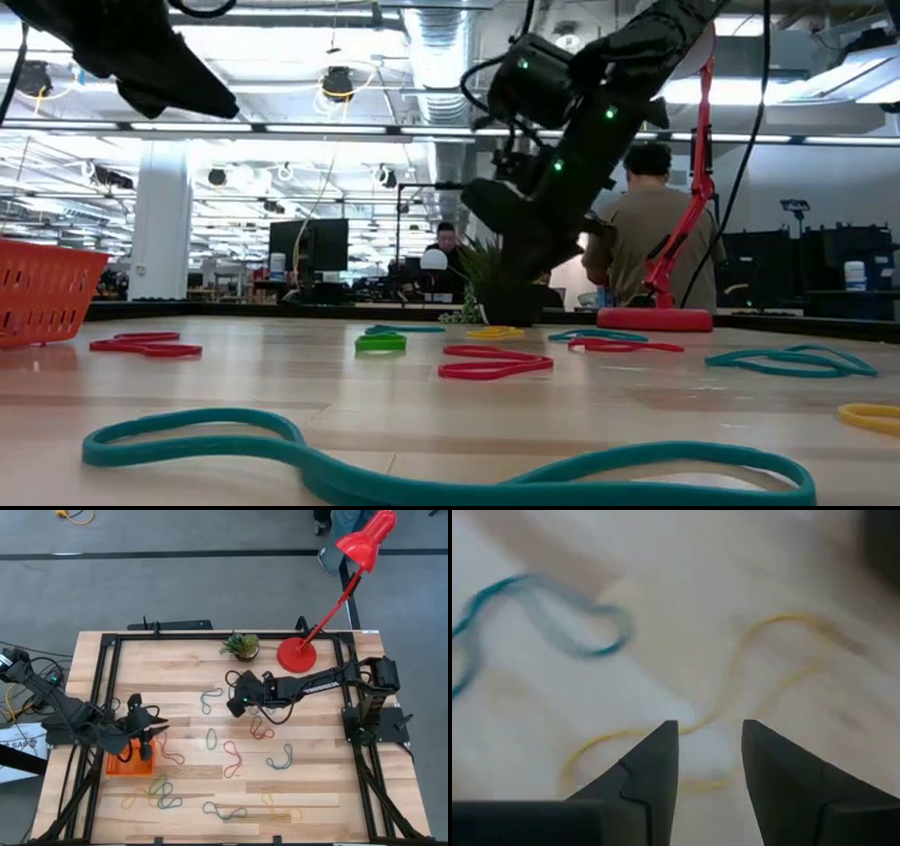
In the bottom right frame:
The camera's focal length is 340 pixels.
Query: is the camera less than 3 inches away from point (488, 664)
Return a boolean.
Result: False
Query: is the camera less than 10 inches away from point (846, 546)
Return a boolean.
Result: True
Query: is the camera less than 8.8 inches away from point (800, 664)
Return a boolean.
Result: True
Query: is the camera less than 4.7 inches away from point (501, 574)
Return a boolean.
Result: False
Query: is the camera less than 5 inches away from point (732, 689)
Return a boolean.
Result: False
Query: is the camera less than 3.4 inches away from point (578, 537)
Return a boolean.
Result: False
